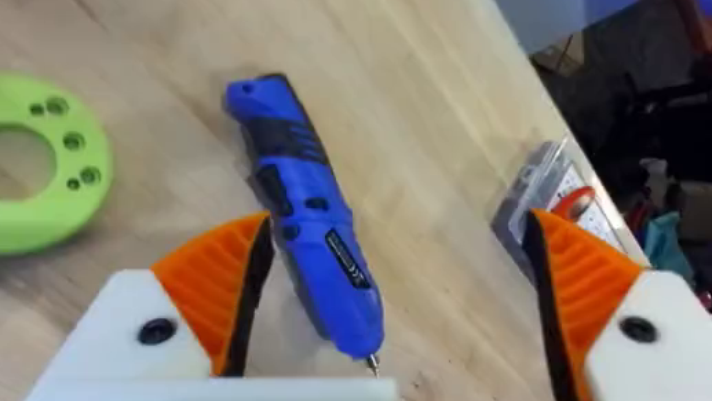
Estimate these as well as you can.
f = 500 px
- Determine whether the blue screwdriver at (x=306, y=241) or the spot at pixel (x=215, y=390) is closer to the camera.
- That would be the spot at pixel (x=215, y=390).
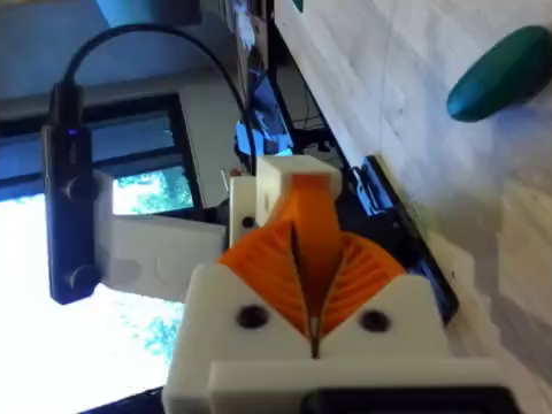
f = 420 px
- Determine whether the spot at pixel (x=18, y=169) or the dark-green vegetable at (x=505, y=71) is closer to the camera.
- That would be the dark-green vegetable at (x=505, y=71).
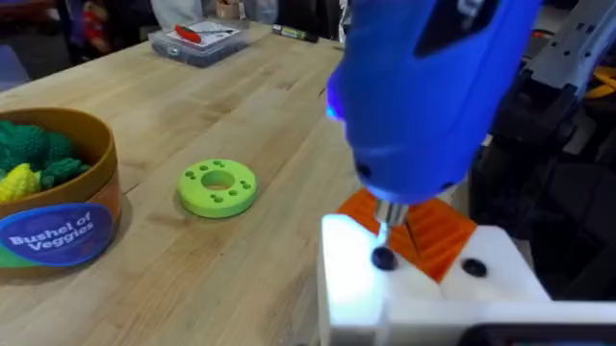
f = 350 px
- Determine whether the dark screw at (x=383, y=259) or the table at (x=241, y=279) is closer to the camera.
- That would be the dark screw.
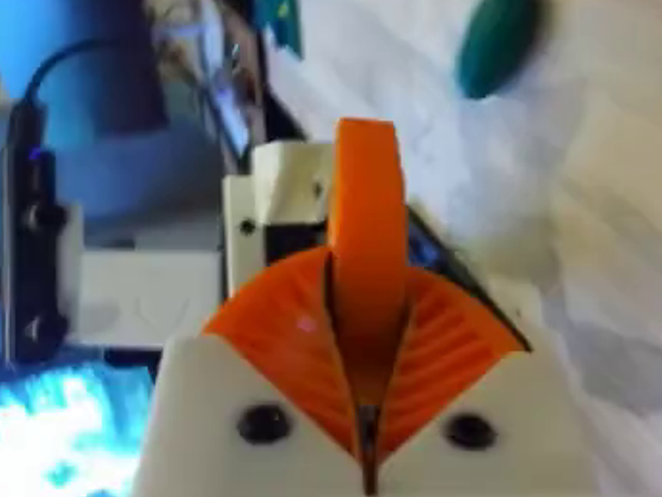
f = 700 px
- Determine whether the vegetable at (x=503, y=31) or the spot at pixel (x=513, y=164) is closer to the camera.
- That would be the vegetable at (x=503, y=31).
